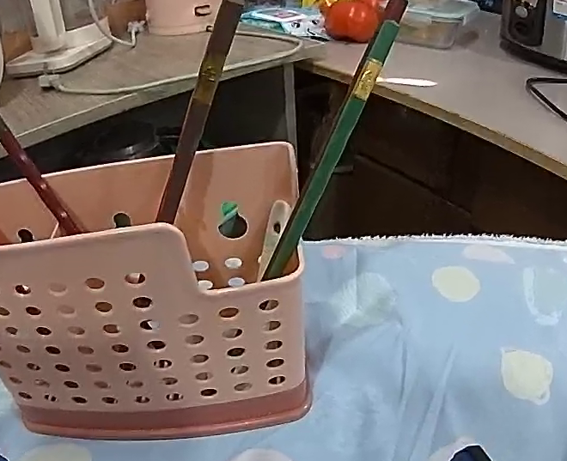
Question: green chopstick visible? Answer yes or no.
Answer: yes

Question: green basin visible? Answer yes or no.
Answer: no

